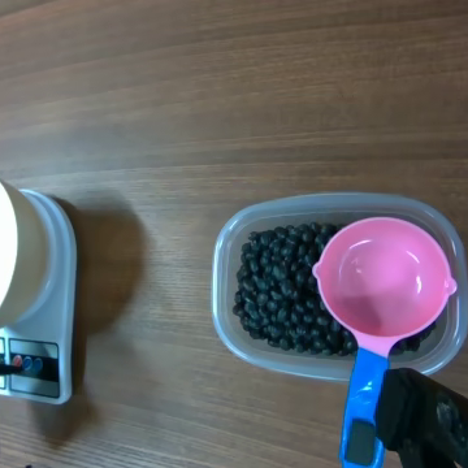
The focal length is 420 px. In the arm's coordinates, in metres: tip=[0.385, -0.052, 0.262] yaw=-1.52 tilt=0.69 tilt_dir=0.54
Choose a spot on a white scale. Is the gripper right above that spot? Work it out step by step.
White scale: pixel (30, 343)
Spot straight below the gripper: (300, 333)
Error right in the image ≈ -0.274 m
Error up in the image ≈ -0.021 m
Image right, in the arm's axes = (cos(yaw), sin(yaw)) = (cos(-1.52), sin(-1.52)) = (0.051, -0.999)
Image up, in the arm's axes = (-sin(yaw), cos(yaw)) = (0.999, 0.051)
Move = error right × image right + error up × image up = -0.274 × (0.051, -0.999) + (-0.021) × (0.999, 0.051) = (-0.035, 0.273) m
New position = tip + move = (0.385, -0.052) + (-0.035, 0.273) = (0.350, 0.221) m
Length of the move = √((-0.035)² + 0.273²) = 0.275 m
Lined up (within 0.02 m)? 0.275 ≥ 0.02, so no
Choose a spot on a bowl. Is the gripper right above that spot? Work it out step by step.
Bowl: pixel (339, 208)
Spot straight below the gripper: (300, 333)
Error right in the image ≈ 0.031 m
Error up in the image ≈ 0.085 m
Image right, in the arm's axes = (cos(yaw), sin(yaw)) = (cos(-1.52), sin(-1.52)) = (0.051, -0.999)
Image up, in the arm's axes = (-sin(yaw), cos(yaw)) = (0.999, 0.051)
Move = error right × image right + error up × image up = 0.031 × (0.051, -0.999) + 0.085 × (0.999, 0.051) = (0.086, -0.027) m
New position = tip + move = (0.385, -0.052) + (0.086, -0.027) = (0.471, -0.079) m
Length of the move = √(0.086² + (-0.027)²) = 0.090 m
Lined up (within 0.02 m)? 0.090 ≥ 0.02, so no
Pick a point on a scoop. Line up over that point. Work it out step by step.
Scoop: pixel (380, 271)
Spot straight below the gripper: (300, 333)
Error right in the image ≈ 0.054 m
Error up in the image ≈ 0.042 m
Image right, in the arm's axes = (cos(yaw), sin(yaw)) = (cos(-1.52), sin(-1.52)) = (0.051, -0.999)
Image up, in the arm's axes = (-sin(yaw), cos(yaw)) = (0.999, 0.051)
Move = error right × image right + error up × image up = 0.054 × (0.051, -0.999) + 0.042 × (0.999, 0.051) = (0.045, -0.052) m
New position = tip + move = (0.385, -0.052) + (0.045, -0.052) = (0.430, -0.104) m
Length of the move = √(0.045² + (-0.052)²) = 0.069 m
Lined up to begin with (within 0.02 m)? 0.069 ≥ 0.02, so no
